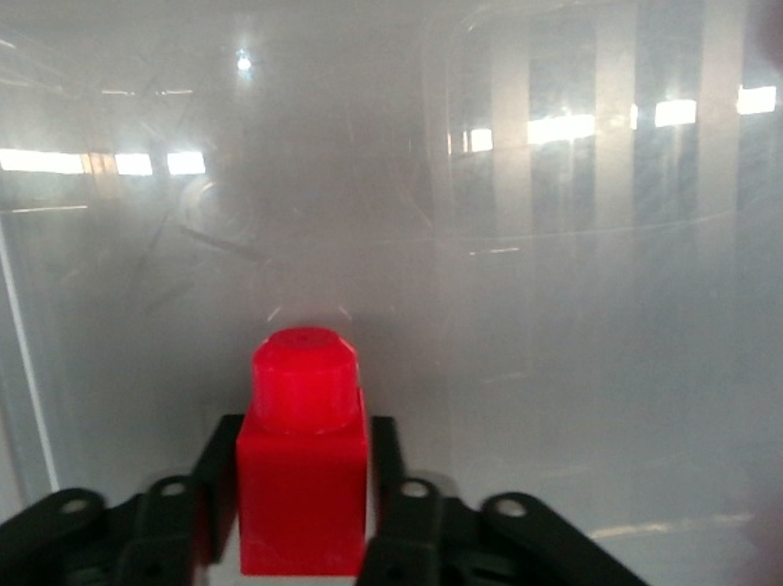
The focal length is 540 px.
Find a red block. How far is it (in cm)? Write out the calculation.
Pixel: (302, 511)
Opposite edges: (236, 452), (369, 452)
Apparent size = 369 − 236 = 133 px
Physical size ≈ 3.1 cm
Depth = focal length × physical size / apparent size = 540 × 3.1 / 133 = 12.6 cm
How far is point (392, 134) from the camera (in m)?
0.15
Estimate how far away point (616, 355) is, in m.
0.16
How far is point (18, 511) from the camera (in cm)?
17.1
